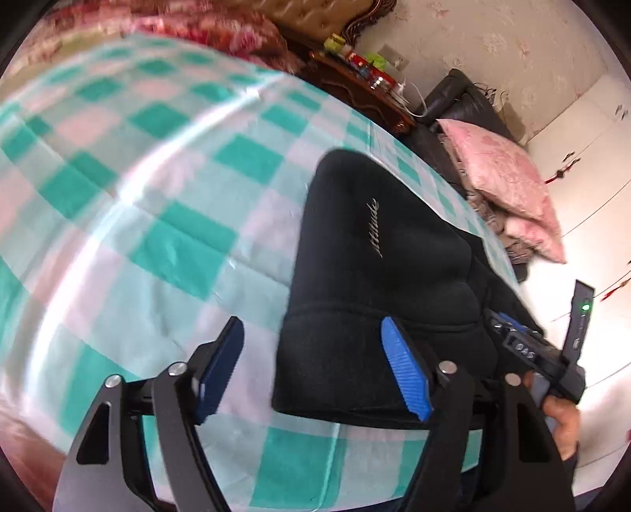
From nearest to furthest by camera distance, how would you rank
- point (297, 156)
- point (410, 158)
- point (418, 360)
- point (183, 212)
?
1. point (418, 360)
2. point (183, 212)
3. point (297, 156)
4. point (410, 158)

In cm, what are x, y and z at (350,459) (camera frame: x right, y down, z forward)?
(2.3, 12.9, 11.6)

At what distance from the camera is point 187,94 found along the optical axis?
0.206 metres

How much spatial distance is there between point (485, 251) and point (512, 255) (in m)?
0.803

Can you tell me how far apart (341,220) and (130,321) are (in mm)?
143

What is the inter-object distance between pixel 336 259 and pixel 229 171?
11.8cm

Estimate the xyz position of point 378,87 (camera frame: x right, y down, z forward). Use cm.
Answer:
(29.6, -80.5, 90.1)

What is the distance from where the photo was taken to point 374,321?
0.127 m

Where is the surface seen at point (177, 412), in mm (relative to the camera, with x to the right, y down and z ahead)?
(-38, 43, 49)

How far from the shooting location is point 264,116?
252 millimetres

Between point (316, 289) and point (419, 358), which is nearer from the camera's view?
point (419, 358)

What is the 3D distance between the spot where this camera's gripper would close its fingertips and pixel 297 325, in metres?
0.014

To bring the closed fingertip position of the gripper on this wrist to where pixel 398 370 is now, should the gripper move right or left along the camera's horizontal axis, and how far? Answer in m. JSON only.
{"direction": "right", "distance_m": 0.034}

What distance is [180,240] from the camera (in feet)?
0.441

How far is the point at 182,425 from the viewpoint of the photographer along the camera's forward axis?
0.149ft

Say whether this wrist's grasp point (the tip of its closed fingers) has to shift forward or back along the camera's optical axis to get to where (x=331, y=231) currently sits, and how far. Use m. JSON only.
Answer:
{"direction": "forward", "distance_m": 0.021}

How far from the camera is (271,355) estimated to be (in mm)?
130

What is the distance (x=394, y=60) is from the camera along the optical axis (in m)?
0.969

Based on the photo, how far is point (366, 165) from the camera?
0.652 ft

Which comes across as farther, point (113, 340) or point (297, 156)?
point (297, 156)

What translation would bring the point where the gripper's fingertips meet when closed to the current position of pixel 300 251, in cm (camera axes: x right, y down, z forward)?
(-0.9, -4.0, 2.0)

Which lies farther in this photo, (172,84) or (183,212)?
(172,84)

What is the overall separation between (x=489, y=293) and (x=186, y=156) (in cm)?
36.9

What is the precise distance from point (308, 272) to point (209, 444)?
0.111m

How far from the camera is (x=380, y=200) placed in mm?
199

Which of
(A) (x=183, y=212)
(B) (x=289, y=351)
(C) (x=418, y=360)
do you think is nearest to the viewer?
(C) (x=418, y=360)

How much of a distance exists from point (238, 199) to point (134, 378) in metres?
0.141
